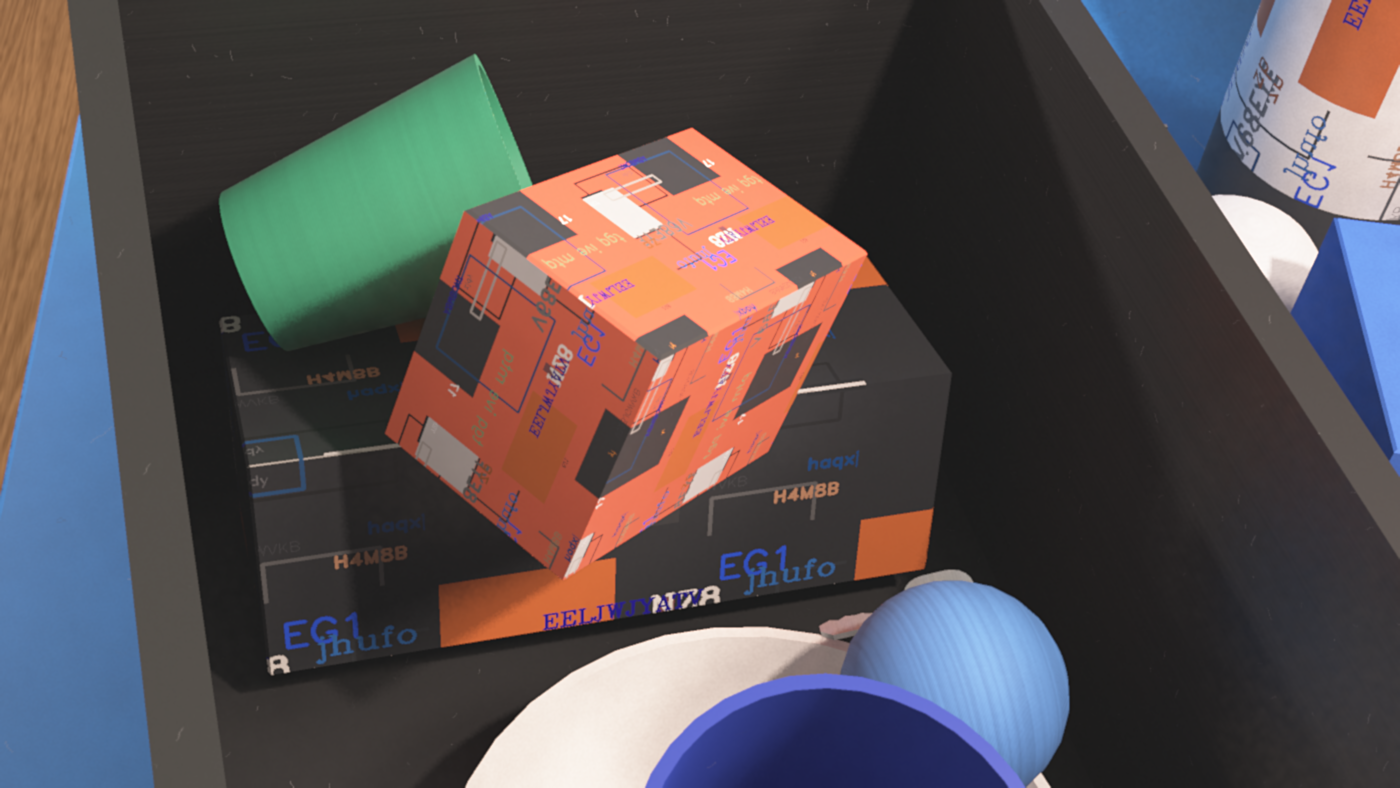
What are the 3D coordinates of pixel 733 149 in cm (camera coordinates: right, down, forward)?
(1.0, -7.7, 61.3)

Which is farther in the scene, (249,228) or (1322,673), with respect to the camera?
(249,228)

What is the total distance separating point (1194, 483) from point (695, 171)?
14.6cm

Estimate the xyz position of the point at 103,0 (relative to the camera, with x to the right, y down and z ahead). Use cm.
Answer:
(-14.6, -9.7, 48.0)

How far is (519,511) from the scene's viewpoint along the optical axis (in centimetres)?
46.3

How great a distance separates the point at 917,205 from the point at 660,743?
0.200m

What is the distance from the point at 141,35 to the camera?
523mm

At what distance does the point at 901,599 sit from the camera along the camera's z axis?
482 millimetres

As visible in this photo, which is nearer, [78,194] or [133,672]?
[133,672]

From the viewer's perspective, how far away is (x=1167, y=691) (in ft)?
1.656

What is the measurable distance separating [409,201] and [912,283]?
19.9 cm

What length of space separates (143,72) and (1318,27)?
0.376m

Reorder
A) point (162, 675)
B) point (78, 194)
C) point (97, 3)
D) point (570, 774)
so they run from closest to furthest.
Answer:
1. point (162, 675)
2. point (97, 3)
3. point (570, 774)
4. point (78, 194)

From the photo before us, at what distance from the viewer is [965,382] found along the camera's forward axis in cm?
60.5

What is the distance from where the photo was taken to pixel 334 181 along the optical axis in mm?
504

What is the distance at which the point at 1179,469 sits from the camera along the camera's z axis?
0.484 meters

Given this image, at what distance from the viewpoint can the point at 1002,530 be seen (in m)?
0.593
